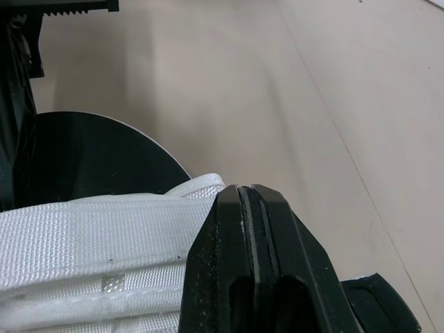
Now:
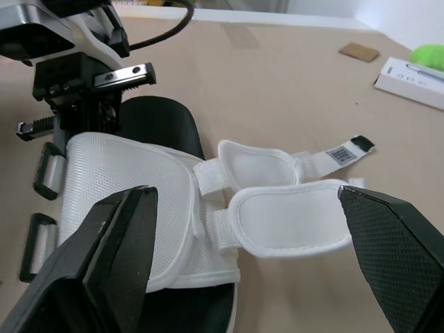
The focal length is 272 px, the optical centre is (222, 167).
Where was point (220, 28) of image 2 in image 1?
out of view
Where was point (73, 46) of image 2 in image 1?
out of view
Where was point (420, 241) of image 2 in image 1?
on the gripper
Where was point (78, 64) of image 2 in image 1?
out of view
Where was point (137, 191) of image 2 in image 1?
on the gripper
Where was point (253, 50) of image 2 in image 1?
out of view
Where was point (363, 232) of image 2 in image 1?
on the gripper
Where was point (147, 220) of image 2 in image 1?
on the gripper
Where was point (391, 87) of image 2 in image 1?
out of view
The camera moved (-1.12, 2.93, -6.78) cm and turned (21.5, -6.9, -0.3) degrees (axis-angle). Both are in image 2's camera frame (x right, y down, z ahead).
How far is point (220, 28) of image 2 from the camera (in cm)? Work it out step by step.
In image 1: out of view, so can't triangulate
Estimated depth: about 55.4 cm
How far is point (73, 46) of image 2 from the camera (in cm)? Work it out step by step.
In image 1: out of view, so can't triangulate
Estimated depth: about 17.2 cm
